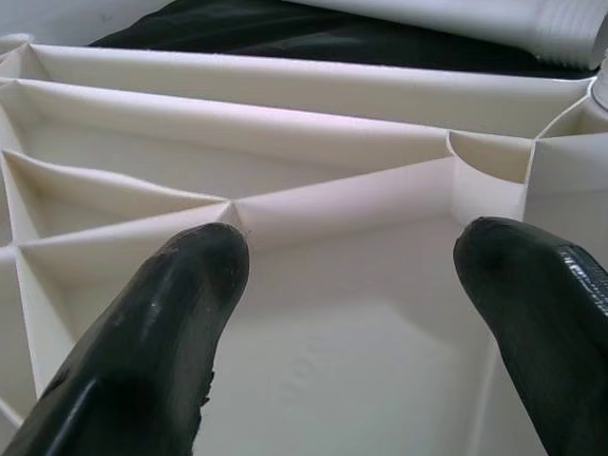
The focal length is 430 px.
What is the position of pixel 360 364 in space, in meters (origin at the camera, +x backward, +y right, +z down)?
(-0.142, 0.019, 0.045)

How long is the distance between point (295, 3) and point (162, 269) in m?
0.384

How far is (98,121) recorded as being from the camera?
0.301m

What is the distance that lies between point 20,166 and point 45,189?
25 millimetres

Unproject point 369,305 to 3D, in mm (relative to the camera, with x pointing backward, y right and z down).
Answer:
(-158, 24, 28)

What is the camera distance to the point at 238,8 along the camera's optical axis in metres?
0.429

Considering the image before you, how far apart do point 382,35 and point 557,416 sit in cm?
30.8

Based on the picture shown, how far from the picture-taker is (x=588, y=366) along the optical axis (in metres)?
0.059

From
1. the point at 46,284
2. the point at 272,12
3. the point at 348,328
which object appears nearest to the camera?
the point at 348,328

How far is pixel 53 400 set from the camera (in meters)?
0.058

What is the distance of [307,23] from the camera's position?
0.360 metres

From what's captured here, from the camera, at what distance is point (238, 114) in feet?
0.765

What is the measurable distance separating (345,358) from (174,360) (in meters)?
0.092

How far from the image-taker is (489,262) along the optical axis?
8.5cm

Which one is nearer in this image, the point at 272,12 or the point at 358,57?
the point at 358,57

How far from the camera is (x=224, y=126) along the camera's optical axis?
242 mm

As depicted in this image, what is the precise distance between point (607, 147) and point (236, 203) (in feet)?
0.492

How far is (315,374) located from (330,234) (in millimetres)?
64

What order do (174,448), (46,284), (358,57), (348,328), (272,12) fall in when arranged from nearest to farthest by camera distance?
(174,448)
(348,328)
(46,284)
(358,57)
(272,12)

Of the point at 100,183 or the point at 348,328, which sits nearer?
the point at 348,328

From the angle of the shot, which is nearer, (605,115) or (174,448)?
(174,448)

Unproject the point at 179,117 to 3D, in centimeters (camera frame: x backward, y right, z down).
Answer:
(-25.8, -7.3, -6.5)

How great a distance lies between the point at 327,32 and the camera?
1.123ft
